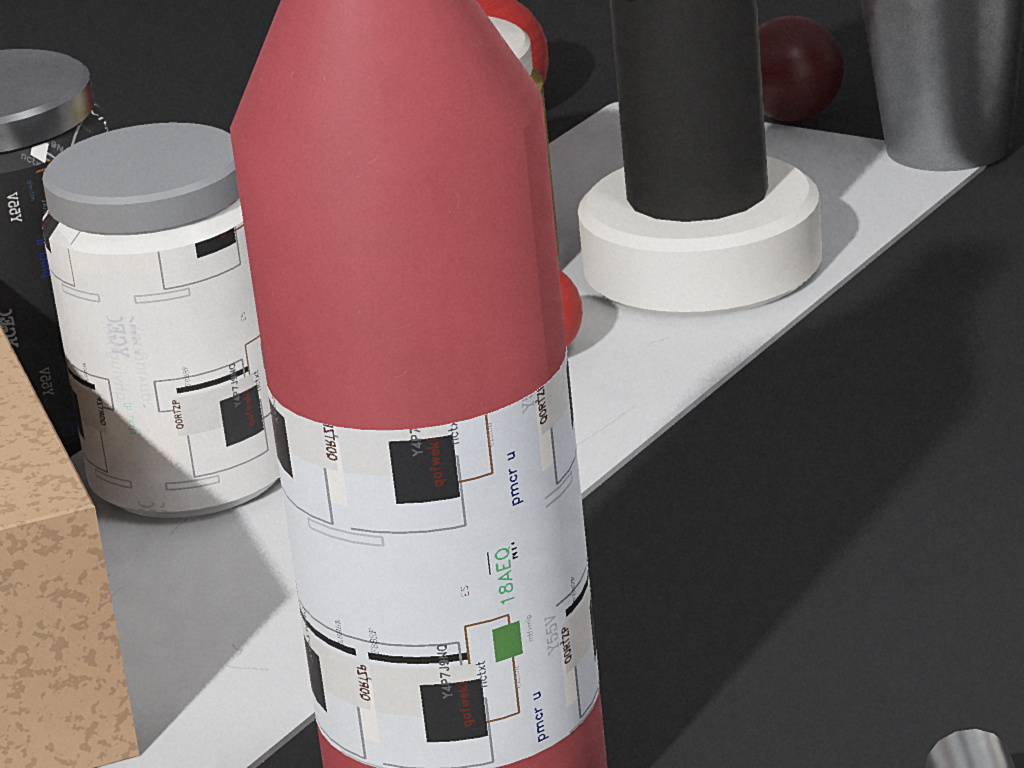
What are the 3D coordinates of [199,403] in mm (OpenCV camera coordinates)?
(-114, 7, 1103)

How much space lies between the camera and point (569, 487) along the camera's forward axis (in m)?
0.880

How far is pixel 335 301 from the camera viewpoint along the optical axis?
0.826 meters

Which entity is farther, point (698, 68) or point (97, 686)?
point (698, 68)

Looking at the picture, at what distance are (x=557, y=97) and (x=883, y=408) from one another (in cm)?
38.3

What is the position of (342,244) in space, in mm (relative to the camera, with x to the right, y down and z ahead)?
(-46, -38, 817)

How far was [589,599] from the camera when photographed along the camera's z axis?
909mm

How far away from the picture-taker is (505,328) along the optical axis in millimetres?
837

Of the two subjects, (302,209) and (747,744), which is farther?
(747,744)

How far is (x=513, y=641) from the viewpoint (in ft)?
2.876

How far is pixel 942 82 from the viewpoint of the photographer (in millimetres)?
1330

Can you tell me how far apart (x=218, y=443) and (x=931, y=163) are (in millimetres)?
401

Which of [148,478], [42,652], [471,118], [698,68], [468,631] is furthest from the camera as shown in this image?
[698,68]

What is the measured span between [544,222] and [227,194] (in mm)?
268

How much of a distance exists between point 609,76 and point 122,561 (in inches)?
19.66

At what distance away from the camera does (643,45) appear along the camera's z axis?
1215 millimetres

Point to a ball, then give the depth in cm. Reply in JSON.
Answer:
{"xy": [798, 68], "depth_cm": 139.3}

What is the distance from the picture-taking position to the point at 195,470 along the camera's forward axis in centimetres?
111.4
